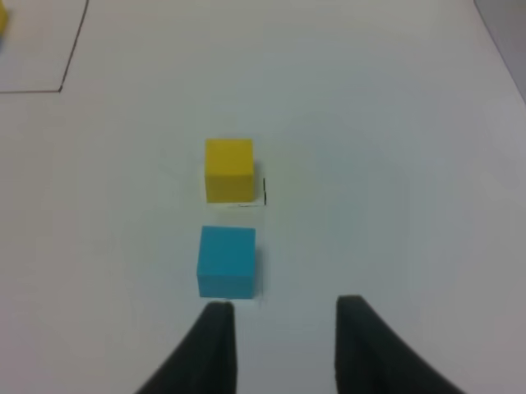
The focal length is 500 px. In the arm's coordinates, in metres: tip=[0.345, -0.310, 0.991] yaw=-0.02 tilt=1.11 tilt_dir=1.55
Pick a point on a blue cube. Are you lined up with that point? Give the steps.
Blue cube: pixel (227, 249)
Spot straight below the gripper: below the image
Error right in the image ~ -0.022 m
Error up in the image ~ 0.157 m
Image right, in the arm's axes = (cos(yaw), sin(yaw)) = (cos(-0.02), sin(-0.02)) = (1.000, -0.020)
Image up, in the arm's axes = (-sin(yaw), cos(yaw)) = (0.020, 1.000)
Move = error right * image right + error up * image up = -0.022 * (1.000, -0.020) + 0.157 * (0.020, 1.000) = (-0.019, 0.157) m
Target = tip + move = (0.345, -0.310) + (-0.019, 0.157) = (0.326, -0.153) m
Length of the move = sqrt((-0.019)**2 + 0.157**2) = 0.158 m
Lined up (within 0.02 m)? 0.158 >= 0.02, so no
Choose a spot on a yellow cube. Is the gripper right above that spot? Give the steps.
Yellow cube: pixel (228, 160)
Spot straight below the gripper: below the image
Error right in the image ~ -0.023 m
Error up in the image ~ 0.243 m
Image right, in the arm's axes = (cos(yaw), sin(yaw)) = (cos(-0.02), sin(-0.02)) = (1.000, -0.020)
Image up, in the arm's axes = (-sin(yaw), cos(yaw)) = (0.020, 1.000)
Move = error right * image right + error up * image up = -0.023 * (1.000, -0.020) + 0.243 * (0.020, 1.000) = (-0.018, 0.243) m
Target = tip + move = (0.345, -0.310) + (-0.018, 0.243) = (0.327, -0.067) m
Length of the move = sqrt((-0.018)**2 + 0.243**2) = 0.244 m
Lined up (within 0.02 m)? 0.244 >= 0.02, so no
